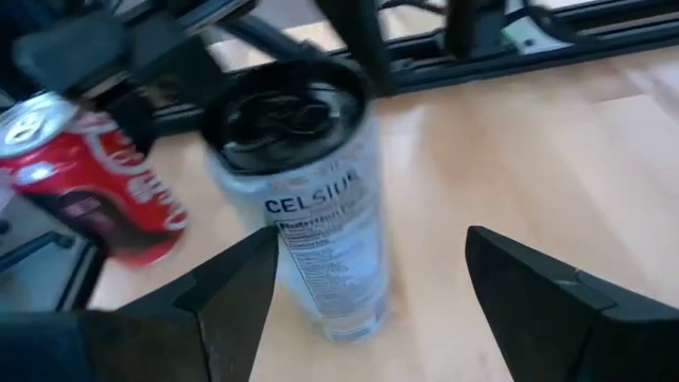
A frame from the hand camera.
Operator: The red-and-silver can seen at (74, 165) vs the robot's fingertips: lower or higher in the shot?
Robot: In the shot, the red-and-silver can seen at (74, 165) appears higher than the robot's fingertips.
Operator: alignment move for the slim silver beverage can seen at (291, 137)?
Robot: Lining the jaws up with the slim silver beverage can seen at (291, 137) requires a translation of 2.5cm to the left and 3.3cm up.
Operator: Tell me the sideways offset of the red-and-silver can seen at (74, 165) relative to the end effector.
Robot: The off-center distance of the red-and-silver can seen at (74, 165) from the gripper centerline is 16.0cm to the left.
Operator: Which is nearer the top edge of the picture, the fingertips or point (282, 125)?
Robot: Point (282, 125) is closer to the top edge than the fingertips.
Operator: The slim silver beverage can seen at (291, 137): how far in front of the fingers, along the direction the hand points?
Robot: Along the gripper's pointing direction, the slim silver beverage can seen at (291, 137) lies ahead of the fingertips by 1.2cm.
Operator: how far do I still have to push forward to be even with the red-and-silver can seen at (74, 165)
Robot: The along-axis distance from the fingertips to the red-and-silver can seen at (74, 165) works out to 9.1cm.
